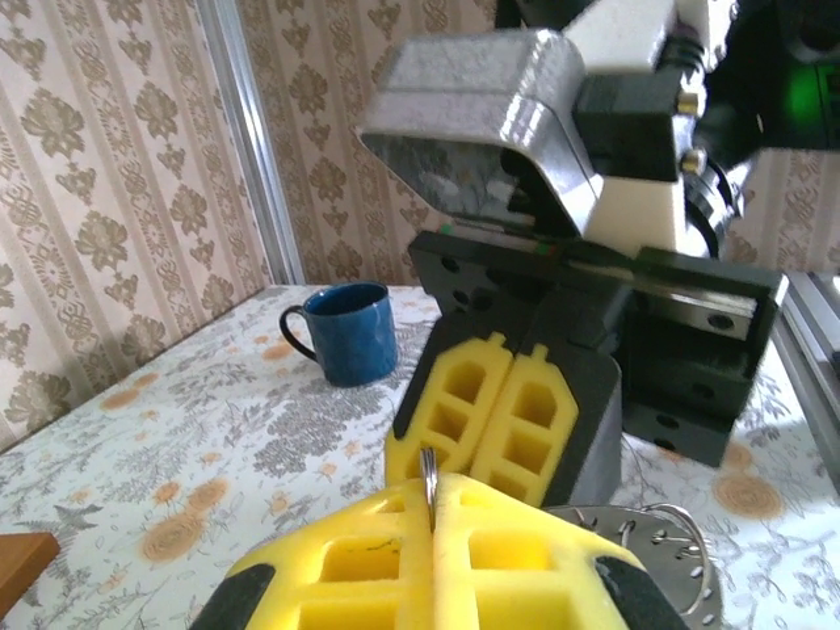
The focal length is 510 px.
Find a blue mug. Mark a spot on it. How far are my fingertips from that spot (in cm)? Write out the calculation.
Where the fingertips would meet: pixel (434, 502), depth ≈ 9.4 cm
Blue mug: pixel (348, 315), depth ≈ 48.6 cm
Forward = object depth − fingertip depth = 48.6 − 9.4 = 39.2 cm
Right of the fingertips ≈ -7.4 cm
Down from the fingertips ≈ -3.4 cm
Distance = √(forward² + right² + down²) = √(39.2² + (-7.4)² + (-3.4)²) = 40.0 cm
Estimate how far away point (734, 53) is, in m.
0.179
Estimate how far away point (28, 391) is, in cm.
54.0
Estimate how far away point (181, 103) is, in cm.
71.0
